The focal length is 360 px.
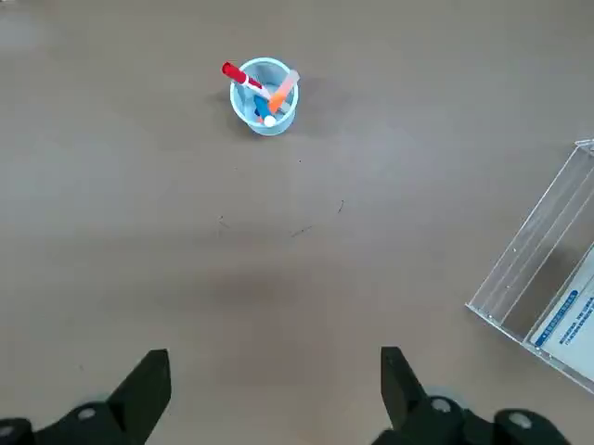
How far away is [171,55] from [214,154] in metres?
0.170

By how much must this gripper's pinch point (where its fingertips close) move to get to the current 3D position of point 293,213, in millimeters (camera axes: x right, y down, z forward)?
(1, -71, 428)

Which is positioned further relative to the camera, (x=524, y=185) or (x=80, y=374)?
(x=80, y=374)

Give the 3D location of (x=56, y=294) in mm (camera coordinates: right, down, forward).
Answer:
(-412, 120, 606)

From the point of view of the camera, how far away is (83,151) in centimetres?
58.3

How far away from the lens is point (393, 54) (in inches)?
21.93

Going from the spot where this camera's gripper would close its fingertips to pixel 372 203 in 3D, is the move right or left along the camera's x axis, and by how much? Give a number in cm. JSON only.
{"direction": "right", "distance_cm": 12.8}

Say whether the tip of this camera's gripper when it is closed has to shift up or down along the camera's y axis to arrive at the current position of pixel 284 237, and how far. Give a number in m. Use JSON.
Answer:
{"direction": "up", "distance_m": 0.032}

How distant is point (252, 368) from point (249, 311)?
101 mm

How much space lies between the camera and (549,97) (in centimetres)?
55.7

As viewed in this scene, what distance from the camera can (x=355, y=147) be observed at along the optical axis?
57.2 cm

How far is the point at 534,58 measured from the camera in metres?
0.552

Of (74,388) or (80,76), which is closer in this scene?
(80,76)

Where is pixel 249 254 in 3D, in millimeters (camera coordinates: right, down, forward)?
(-81, 50, 592)

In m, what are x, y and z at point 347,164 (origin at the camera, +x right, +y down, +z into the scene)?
(0.079, -0.095, 0.574)

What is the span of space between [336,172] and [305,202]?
0.068m

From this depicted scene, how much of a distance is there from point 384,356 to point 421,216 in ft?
1.545

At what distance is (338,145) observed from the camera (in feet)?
1.877

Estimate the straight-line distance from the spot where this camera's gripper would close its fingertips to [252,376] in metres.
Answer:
0.505

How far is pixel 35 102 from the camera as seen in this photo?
0.577 meters

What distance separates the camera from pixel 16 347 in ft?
2.022

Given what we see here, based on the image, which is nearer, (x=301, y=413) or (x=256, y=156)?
(x=256, y=156)

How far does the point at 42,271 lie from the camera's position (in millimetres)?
603

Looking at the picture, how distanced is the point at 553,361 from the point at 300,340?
0.361 m

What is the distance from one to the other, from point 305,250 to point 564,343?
37.5 centimetres
